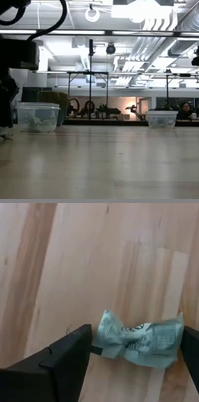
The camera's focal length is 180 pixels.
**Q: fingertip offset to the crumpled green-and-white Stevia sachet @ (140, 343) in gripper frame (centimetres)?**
0.0 cm right / 0.1 cm down / 0.9 cm back

